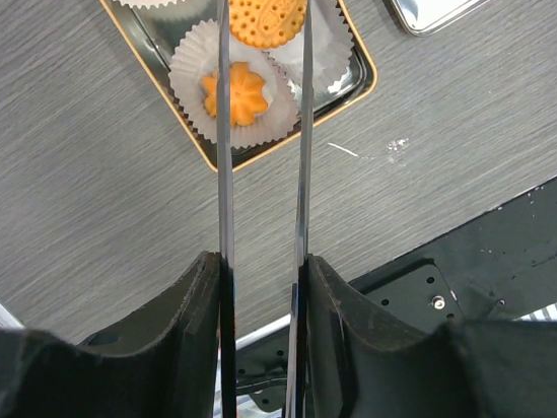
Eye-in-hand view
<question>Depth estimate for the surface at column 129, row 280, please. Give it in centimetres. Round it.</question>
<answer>The distance between the lens and the surface at column 129, row 280 is 33 cm.</answer>
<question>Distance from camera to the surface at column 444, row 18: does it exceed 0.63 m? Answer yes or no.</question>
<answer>no</answer>
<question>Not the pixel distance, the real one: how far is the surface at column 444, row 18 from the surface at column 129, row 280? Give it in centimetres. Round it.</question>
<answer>From the surface at column 444, row 18 to the surface at column 129, row 280 it is 31 cm.</answer>
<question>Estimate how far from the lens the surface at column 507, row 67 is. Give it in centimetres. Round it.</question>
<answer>In this image, the depth of the surface at column 507, row 67 is roughly 27 cm.</answer>
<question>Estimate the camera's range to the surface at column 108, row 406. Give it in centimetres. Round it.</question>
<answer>The distance from the camera to the surface at column 108, row 406 is 5 cm.</answer>
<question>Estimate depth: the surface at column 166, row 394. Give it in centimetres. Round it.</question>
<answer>The depth of the surface at column 166, row 394 is 7 cm.</answer>
